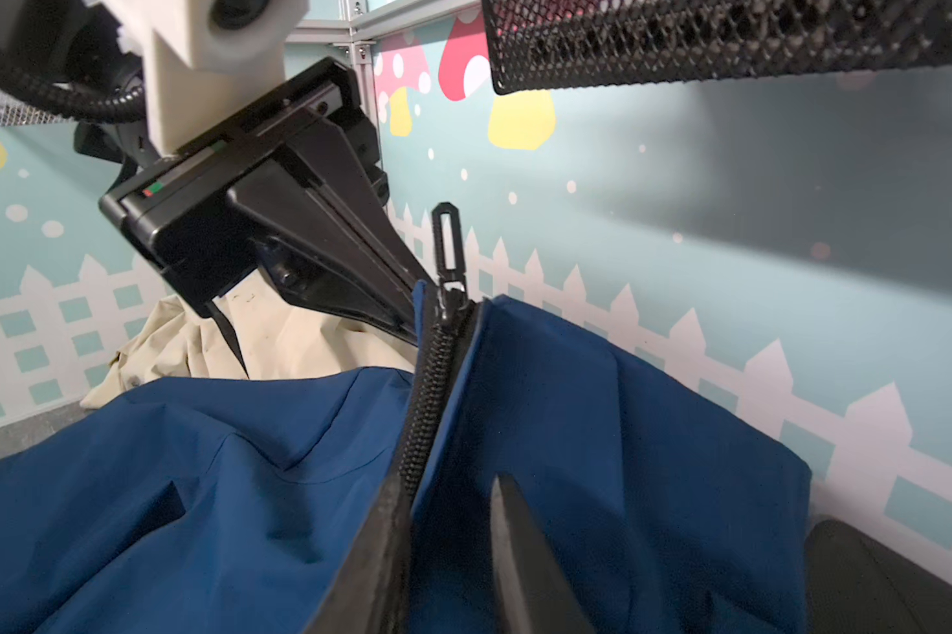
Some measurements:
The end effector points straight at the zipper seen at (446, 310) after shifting 3 millimetres left and 19 millimetres up.
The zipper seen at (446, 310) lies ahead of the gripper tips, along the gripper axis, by 46 millimetres.
